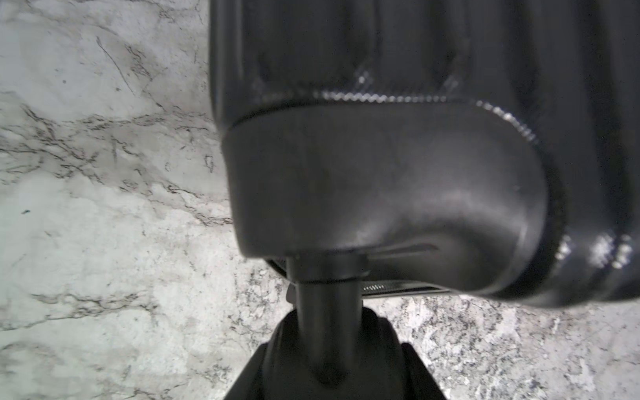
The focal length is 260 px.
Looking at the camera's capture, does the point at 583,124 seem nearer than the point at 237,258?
Yes

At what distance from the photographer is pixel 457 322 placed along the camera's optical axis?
0.27 m

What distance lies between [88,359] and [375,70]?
312 mm

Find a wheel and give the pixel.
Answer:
[327, 325]

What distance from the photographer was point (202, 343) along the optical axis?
0.24 m

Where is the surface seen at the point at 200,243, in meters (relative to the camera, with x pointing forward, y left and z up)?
(0.252, 0.113, -0.039)

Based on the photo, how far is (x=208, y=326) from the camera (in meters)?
0.24

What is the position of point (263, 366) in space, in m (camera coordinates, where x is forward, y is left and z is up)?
(0.078, 0.017, -0.047)

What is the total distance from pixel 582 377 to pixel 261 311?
36.1 centimetres

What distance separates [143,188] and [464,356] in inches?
14.02

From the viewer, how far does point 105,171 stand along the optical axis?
25.0cm

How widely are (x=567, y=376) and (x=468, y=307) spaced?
0.14m

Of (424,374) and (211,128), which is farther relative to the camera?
(211,128)

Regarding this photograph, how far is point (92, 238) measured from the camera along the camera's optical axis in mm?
241

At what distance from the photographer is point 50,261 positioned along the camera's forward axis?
0.23 metres

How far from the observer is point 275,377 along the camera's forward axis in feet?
0.21

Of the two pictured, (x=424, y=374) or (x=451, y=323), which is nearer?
(x=424, y=374)

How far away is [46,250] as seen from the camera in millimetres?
236
